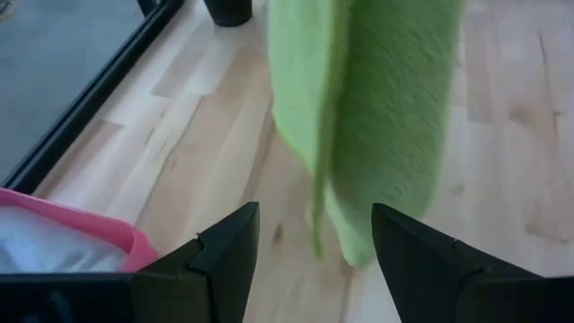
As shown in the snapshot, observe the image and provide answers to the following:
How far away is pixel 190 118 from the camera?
347 mm

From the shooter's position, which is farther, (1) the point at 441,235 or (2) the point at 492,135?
(2) the point at 492,135

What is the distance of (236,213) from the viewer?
94 millimetres

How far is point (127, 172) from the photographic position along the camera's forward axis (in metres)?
0.315

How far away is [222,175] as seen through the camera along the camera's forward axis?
30.4cm

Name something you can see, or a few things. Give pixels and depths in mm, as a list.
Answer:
- green towel [377, 117]: 127 mm

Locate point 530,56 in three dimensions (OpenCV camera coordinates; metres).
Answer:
(0.298, -0.134, 0.355)

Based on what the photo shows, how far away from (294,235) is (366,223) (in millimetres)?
121

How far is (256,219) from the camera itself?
0.097 m

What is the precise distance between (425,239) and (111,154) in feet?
1.153

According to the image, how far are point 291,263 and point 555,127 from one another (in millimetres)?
308

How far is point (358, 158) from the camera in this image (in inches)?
5.41

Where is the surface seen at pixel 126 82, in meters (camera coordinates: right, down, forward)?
(-0.221, -0.111, 0.390)

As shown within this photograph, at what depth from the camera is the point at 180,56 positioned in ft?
1.332

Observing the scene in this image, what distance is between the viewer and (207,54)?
40.4 cm

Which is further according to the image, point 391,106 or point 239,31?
point 239,31

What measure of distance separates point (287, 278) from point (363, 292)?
6.4cm

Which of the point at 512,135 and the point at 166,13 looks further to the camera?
the point at 166,13
